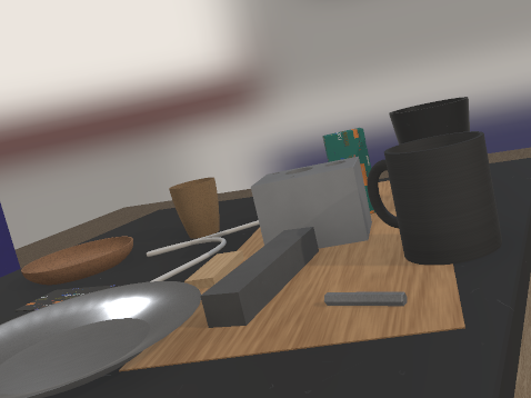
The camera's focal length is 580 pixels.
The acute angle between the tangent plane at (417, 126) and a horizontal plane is 83 deg.
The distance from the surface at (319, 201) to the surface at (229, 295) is 172 millimeters.
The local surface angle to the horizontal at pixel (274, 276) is 90 deg.
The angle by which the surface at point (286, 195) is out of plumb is 0 deg.
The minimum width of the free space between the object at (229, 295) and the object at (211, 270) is 43 millimeters.
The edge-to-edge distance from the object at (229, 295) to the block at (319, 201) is 4 millimeters.
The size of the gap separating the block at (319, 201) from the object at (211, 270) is 27 millimeters.
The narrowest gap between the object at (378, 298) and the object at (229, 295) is 52 millimeters.
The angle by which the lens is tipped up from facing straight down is 81 deg.
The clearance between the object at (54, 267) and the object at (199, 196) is 62 millimeters.
